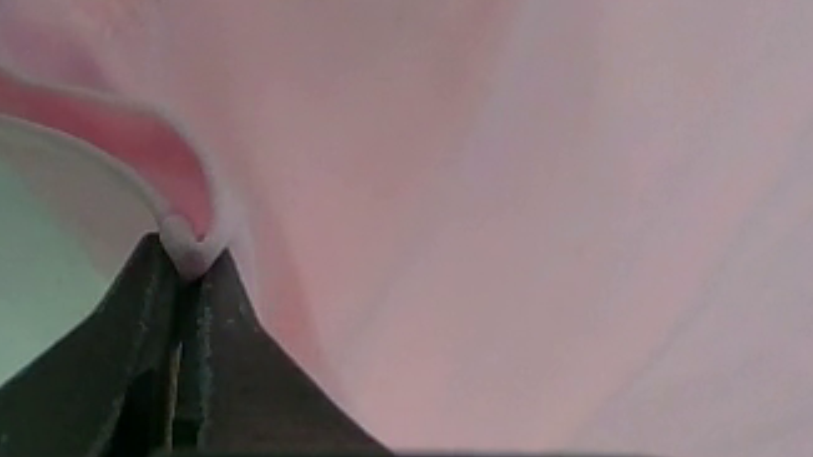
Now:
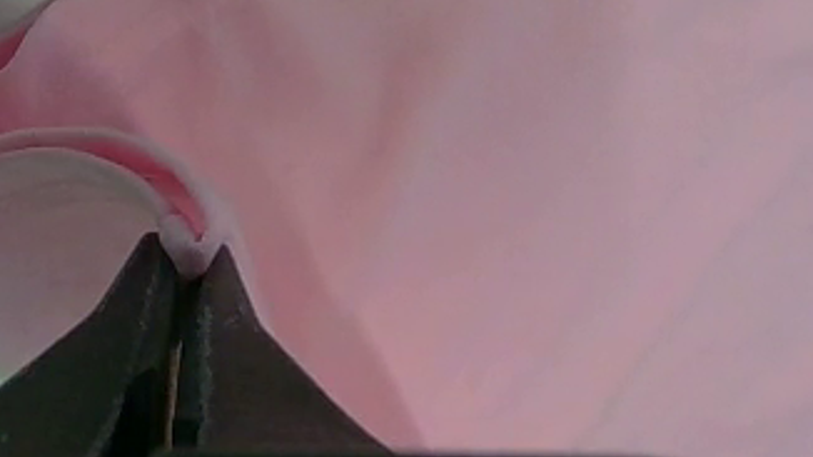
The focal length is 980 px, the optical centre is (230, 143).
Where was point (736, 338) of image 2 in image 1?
out of view
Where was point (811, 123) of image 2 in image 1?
out of view
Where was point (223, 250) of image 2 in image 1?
on the gripper
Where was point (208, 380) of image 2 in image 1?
on the gripper
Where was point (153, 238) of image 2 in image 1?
on the gripper
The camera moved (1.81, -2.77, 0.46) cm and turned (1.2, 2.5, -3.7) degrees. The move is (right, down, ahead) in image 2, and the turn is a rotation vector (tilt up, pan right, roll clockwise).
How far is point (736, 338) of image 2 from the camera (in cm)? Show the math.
Match in image 1: out of view, so can't triangulate
Depth ≈ 35.1 cm
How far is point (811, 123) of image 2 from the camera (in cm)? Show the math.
Match in image 1: out of view, so can't triangulate
Depth ≈ 29.3 cm
